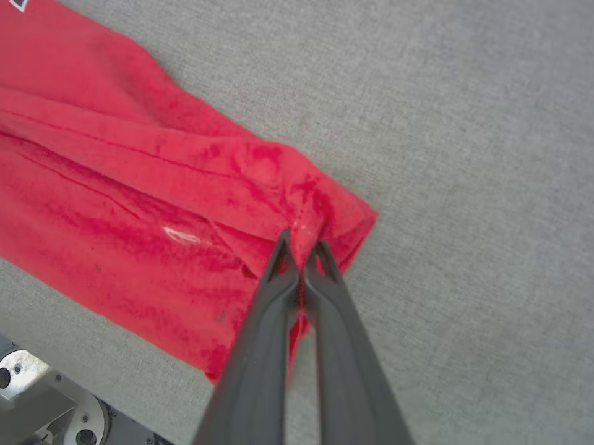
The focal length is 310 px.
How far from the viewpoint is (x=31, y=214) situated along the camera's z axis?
166 millimetres

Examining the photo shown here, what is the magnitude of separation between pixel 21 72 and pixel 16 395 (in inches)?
15.78

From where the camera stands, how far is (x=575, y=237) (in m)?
0.151

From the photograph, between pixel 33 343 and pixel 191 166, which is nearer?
pixel 191 166

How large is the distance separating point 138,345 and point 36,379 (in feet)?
1.142

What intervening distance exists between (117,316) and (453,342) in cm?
18.0

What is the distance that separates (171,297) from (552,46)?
9.75 inches

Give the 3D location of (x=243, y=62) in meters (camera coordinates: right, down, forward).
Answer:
(-0.029, -0.088, 0.164)

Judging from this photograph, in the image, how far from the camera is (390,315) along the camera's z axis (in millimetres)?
156

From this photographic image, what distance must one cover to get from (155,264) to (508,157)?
193mm

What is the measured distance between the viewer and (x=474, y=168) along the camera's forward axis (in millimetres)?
155

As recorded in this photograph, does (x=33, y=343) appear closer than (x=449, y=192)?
No

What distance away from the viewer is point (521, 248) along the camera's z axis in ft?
0.500

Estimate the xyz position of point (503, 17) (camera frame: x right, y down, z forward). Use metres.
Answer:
(0.114, -0.113, 0.160)

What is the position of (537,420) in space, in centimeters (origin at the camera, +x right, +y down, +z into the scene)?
(12.5, 10.3, 15.1)

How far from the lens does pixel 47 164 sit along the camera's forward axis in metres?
0.164

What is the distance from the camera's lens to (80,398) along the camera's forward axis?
0.359 meters

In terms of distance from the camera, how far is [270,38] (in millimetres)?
164

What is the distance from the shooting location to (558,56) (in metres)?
0.158

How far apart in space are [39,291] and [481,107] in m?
0.269
